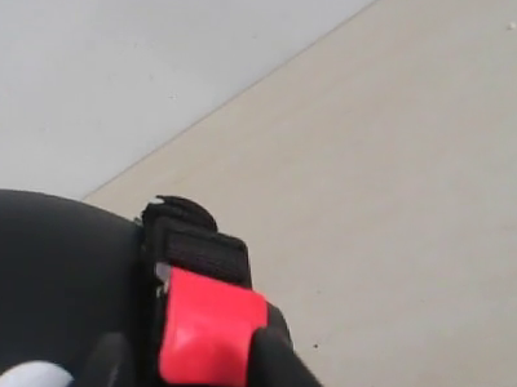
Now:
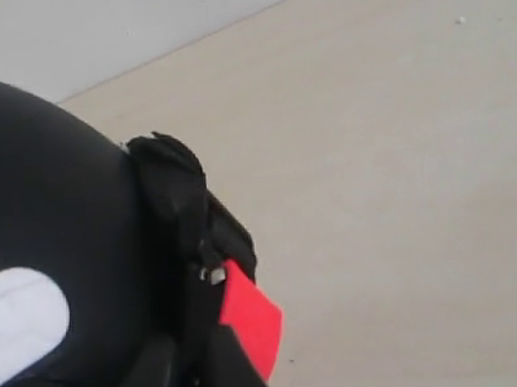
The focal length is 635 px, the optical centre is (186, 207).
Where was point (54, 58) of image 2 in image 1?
[105, 148]
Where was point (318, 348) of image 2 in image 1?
out of view
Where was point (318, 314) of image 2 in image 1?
[408, 371]
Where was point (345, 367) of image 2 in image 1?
out of view
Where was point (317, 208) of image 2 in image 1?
[386, 258]
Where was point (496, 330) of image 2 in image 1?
out of view
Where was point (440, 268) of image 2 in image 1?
out of view
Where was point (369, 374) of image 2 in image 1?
out of view
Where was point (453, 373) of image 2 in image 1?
out of view
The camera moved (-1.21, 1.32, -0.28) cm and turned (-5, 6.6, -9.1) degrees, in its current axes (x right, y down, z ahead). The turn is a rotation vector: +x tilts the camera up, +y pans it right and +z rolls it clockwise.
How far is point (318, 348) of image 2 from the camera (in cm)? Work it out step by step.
In image 1: out of view, so can't triangulate
Depth ≈ 43.0 cm
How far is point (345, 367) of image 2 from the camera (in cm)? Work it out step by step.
In image 1: out of view, so can't triangulate
Depth ≈ 41.4 cm
